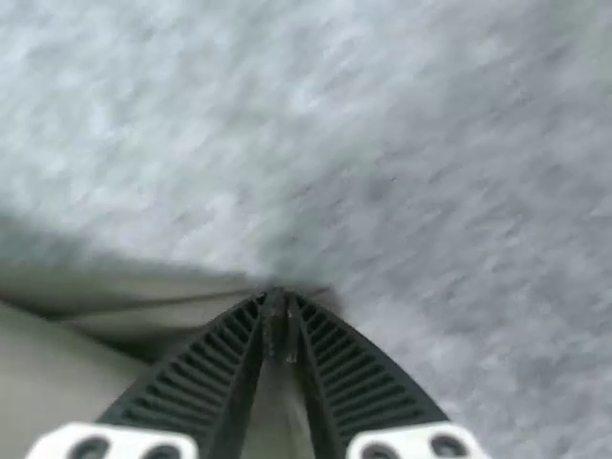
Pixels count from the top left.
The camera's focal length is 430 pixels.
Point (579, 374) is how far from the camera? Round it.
13 centimeters

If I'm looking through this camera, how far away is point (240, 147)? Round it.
11 centimeters

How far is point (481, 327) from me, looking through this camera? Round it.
13 centimeters

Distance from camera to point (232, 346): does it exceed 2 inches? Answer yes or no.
yes

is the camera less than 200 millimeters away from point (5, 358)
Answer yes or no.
yes

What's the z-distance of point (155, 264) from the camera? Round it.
12 centimeters

